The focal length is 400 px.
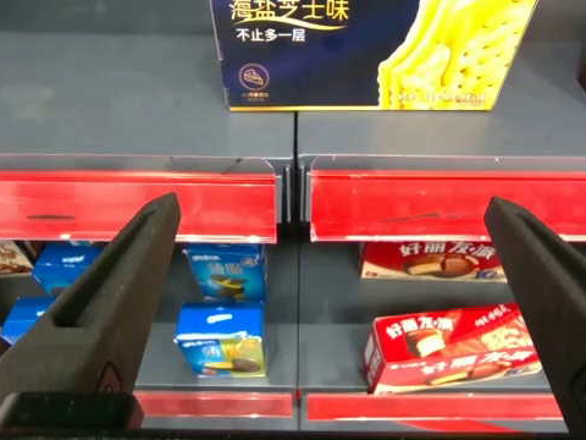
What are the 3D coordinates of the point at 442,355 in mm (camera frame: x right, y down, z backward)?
(160, 145, -421)

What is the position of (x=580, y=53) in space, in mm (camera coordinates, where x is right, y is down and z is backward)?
(203, -118, -271)

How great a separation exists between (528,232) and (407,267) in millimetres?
452

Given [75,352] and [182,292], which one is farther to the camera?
[182,292]

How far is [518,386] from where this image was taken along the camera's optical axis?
48.0 cm

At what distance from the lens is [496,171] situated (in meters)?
0.21

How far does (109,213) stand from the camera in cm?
22.7

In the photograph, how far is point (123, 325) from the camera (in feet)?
0.28

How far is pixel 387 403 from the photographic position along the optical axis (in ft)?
1.61

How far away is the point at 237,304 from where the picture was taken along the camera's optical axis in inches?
17.64

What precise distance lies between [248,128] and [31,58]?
180 mm

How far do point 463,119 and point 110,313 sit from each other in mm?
219

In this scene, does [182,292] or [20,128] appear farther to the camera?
[182,292]

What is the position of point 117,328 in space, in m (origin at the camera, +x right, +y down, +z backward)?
(-0.035, 0.022, -0.081)

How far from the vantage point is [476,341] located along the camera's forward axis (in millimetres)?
428

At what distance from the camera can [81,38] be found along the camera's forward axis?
0.30 m

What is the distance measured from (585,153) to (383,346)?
28.3 centimetres

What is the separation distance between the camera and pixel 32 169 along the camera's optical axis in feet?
0.74

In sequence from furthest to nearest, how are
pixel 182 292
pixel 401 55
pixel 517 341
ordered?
pixel 182 292 > pixel 517 341 > pixel 401 55

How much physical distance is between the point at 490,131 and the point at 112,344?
221 mm

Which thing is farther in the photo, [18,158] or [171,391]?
[171,391]

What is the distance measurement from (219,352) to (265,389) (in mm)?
90

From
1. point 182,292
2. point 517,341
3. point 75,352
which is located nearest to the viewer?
point 75,352
